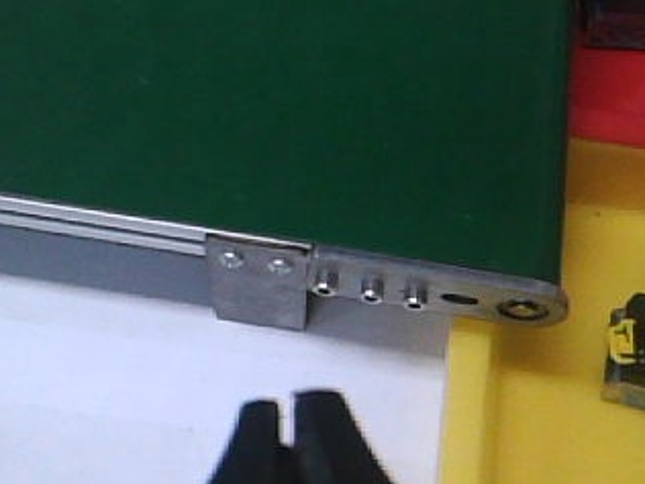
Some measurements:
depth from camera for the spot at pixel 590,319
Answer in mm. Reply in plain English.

The range from the camera to the spot at pixel 590,319 is 379 mm.

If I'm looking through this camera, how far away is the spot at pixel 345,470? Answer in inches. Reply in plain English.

From the viewpoint of this photo, the spot at pixel 345,470 is 3.7 in away.

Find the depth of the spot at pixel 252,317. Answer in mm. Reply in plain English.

The spot at pixel 252,317 is at a depth of 367 mm.

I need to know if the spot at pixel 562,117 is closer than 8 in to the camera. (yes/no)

No

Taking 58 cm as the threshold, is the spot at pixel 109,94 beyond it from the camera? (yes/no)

No

